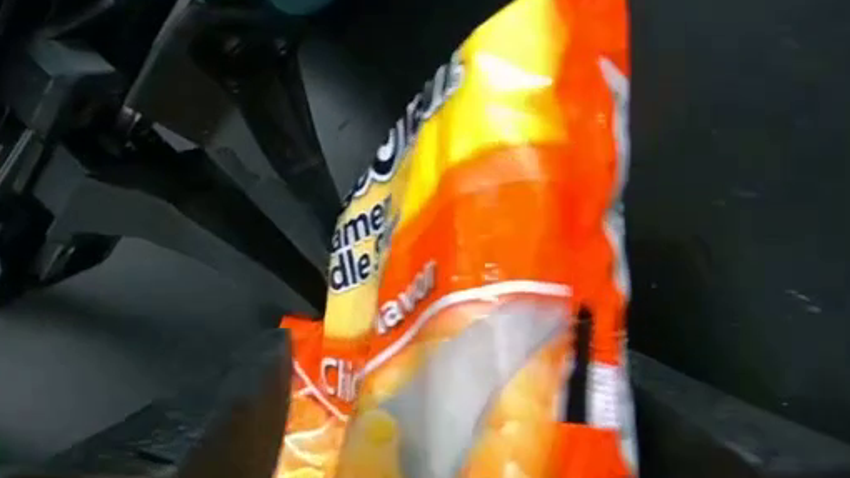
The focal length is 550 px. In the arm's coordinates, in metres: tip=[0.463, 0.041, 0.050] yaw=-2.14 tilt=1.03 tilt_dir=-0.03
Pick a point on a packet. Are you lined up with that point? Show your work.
Packet: at (475, 317)
Going straight down, the gripper lands at: (443, 361)
Gap right in the image ≈ 0.020 m
Gap up in the image ≈ -0.002 m
Image right, in the arm's axes = (cos(yaw), sin(yaw)) = (cos(-2.14), sin(-2.14)) = (-0.539, -0.842)
Image up, in the arm's axes = (-sin(yaw), cos(yaw)) = (0.842, -0.539)
Move = gap right * image right + gap up * image up = 0.020 * (-0.539, -0.842) + (-0.002) * (0.842, -0.539) = (-0.012, -0.016) m
Target = tip + move = (0.463, 0.041) + (-0.012, -0.016) = (0.451, 0.025) m
Distance to move = sqrt((-0.012)^2 + (-0.016)^2) = 0.02000 m
Lined up (within 0.02 m)? 0.02000 >= 0.02, so no
